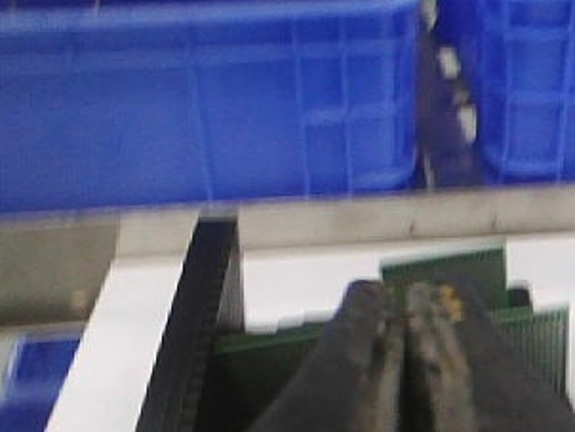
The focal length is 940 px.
I'm trying to figure out how much farther back pixel (181, 86) is than pixel (515, 387). Any idea in meters? A rough figure will do. Answer in a sentence.
How much farther pixel (181, 86) is than pixel (515, 387) from the camera: 0.49 m.
Can you estimate how far pixel (118, 183) is from pixel (515, 387) in meters? A rough figure will do. Tell me briefly.
Going straight from pixel (515, 387) to pixel (118, 183) covers 0.56 m.
Which is farther from the spot the photo was taken from, pixel (412, 151) or pixel (94, 25)? Answer in a sentence.
Given pixel (412, 151) and pixel (94, 25), the farther one from the lens is pixel (412, 151).
Checking: how far is pixel (118, 183) from my camera right now in meters? A rough figure will do. Tell me briefly.
In camera coordinates, pixel (118, 183) has a depth of 0.62 m.
Pixel (383, 294) — depth in meters? A rough figure will do. Tell me briefly.
The camera's distance to pixel (383, 294) comes out to 0.11 m.
how far is pixel (181, 86) from pixel (412, 151) in real life
Report lengths in meters. A rough figure will do. Answer in a sentence.
The real-world distance between pixel (412, 151) and pixel (181, 86) is approximately 0.16 m.
What is the depth value of pixel (96, 29) in meters? A rough figure will do. Tell me briefly.
The range from the camera to pixel (96, 29) is 0.55 m.
Not the pixel distance, the real one: how far is pixel (383, 294) from pixel (96, 29) in meters? A rough figure will do. Answer in a sentence.
Measured point to point, pixel (383, 294) and pixel (96, 29) are 0.47 m apart.
